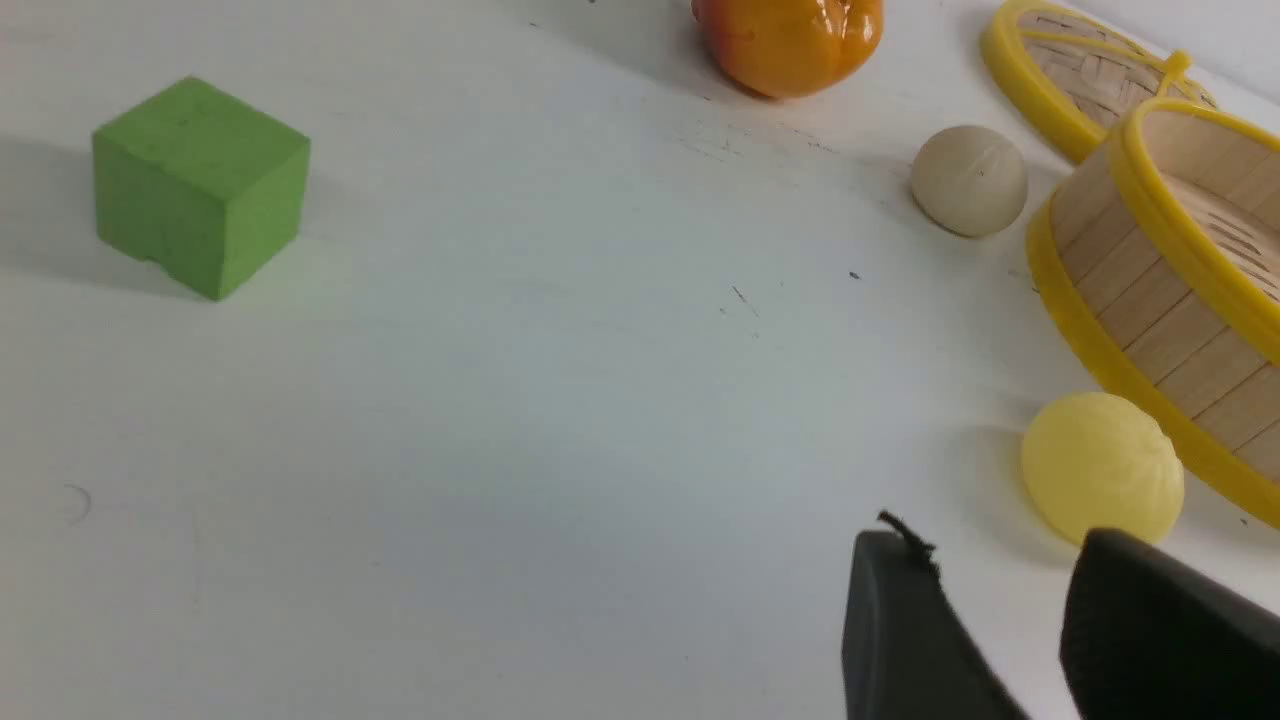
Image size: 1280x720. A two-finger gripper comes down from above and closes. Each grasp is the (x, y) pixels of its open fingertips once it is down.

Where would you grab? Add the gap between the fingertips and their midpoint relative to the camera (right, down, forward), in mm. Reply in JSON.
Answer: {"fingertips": [[76, 146], [350, 277]], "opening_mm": 73, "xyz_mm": [-109, -40, 230]}

